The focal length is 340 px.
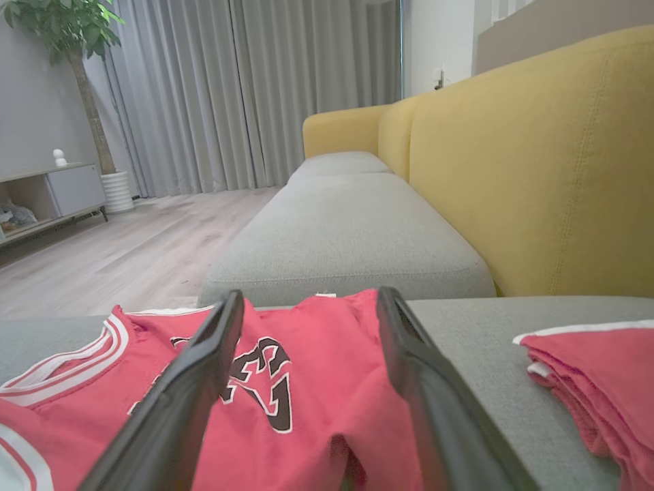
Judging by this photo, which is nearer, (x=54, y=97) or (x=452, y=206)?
(x=452, y=206)

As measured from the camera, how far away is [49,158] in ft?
8.379

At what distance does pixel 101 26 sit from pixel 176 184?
152.6 centimetres

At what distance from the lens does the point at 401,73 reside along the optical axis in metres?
3.376

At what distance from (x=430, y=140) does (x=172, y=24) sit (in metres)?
3.286

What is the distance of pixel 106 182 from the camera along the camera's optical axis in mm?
2875

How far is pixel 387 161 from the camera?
208.3 cm

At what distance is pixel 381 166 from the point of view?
180.7 centimetres

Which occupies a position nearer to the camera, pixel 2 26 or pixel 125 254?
pixel 125 254

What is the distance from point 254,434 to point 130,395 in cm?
12.8

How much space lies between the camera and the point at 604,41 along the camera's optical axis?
474 mm

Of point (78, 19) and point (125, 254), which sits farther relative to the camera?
point (78, 19)

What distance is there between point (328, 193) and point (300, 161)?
263.5 cm

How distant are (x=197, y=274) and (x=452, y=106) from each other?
1209 mm

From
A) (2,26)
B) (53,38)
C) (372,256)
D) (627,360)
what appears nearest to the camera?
(627,360)

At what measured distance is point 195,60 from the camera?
3352mm

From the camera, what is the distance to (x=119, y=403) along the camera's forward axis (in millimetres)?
254

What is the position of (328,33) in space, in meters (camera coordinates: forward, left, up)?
(3.297, -0.005, 1.985)

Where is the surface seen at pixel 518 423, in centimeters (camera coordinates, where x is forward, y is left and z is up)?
(22.7, -13.2, -12.3)

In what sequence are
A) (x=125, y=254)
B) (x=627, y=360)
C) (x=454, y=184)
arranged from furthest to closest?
(x=125, y=254), (x=454, y=184), (x=627, y=360)

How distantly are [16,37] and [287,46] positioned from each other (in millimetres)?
2164

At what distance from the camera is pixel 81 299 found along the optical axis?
1.356 m

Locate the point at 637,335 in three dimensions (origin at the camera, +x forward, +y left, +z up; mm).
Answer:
(258, -237, -68)
